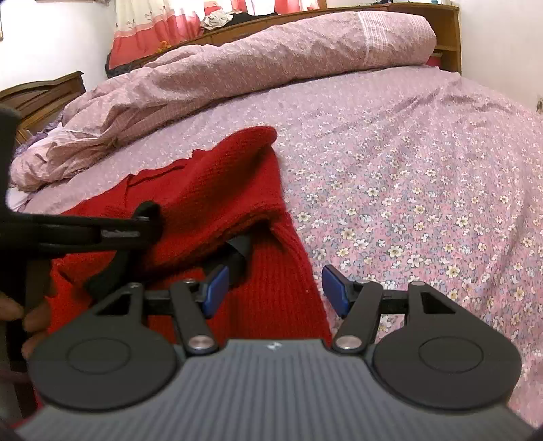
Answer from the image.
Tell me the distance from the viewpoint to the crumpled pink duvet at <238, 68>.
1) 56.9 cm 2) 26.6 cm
1
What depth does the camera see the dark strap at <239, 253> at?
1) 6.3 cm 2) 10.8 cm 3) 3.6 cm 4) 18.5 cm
4
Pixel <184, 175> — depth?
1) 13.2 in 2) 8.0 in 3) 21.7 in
1
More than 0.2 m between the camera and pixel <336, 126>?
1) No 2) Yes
2
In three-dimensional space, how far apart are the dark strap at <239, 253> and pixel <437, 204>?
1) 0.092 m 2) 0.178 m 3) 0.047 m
2
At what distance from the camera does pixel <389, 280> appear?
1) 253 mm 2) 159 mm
2
